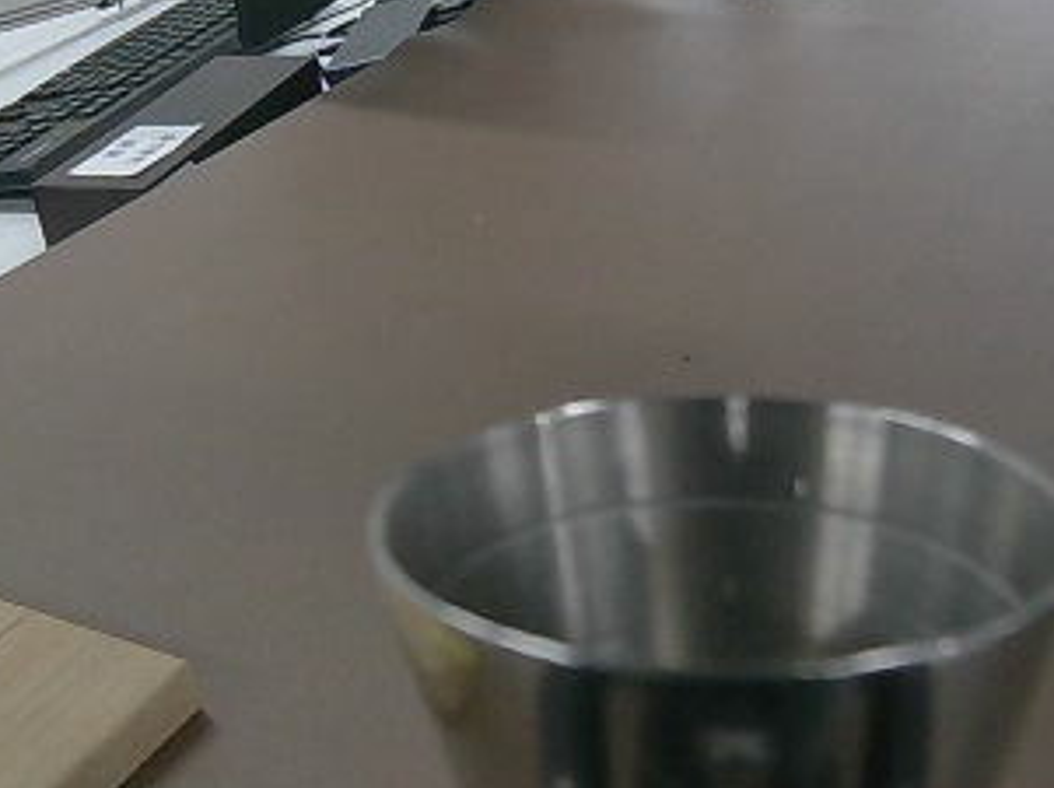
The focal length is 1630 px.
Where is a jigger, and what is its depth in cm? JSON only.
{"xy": [604, 670], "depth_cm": 17.3}
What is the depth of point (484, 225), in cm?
75.2
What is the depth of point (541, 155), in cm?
82.1
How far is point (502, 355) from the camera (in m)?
0.638
